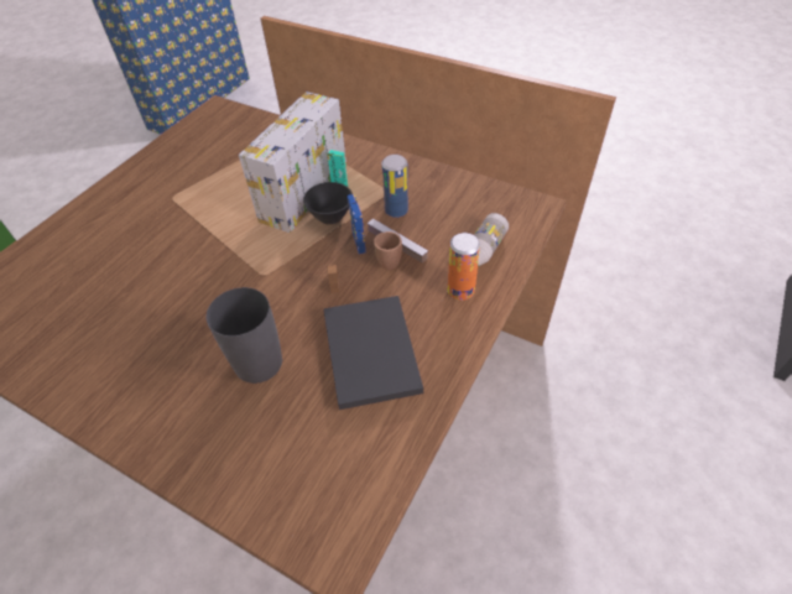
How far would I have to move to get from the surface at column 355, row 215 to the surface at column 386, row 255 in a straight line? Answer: 9.8 centimeters.
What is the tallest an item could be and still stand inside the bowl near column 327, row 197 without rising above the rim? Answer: 5.0 centimeters.
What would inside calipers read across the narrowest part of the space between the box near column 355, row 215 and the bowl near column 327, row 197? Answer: 1.6 centimeters.
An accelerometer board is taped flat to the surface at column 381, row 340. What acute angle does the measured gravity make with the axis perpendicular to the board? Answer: 0 degrees.
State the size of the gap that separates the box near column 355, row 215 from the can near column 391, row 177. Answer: 7.5 centimeters.
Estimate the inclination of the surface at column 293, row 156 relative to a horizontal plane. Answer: 89 degrees.
